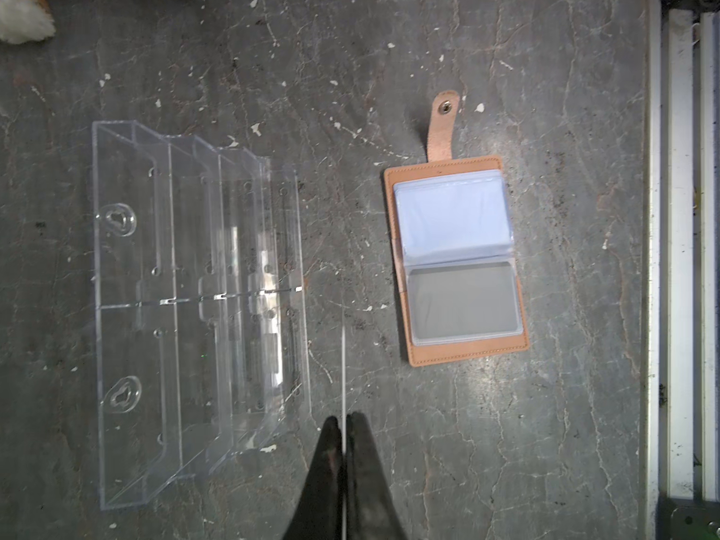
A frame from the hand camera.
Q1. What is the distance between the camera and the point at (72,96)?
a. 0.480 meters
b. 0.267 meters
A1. b.

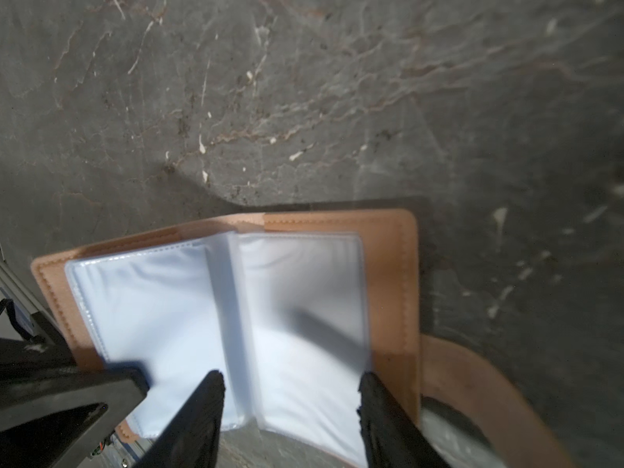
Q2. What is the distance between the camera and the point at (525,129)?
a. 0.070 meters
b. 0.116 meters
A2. a.

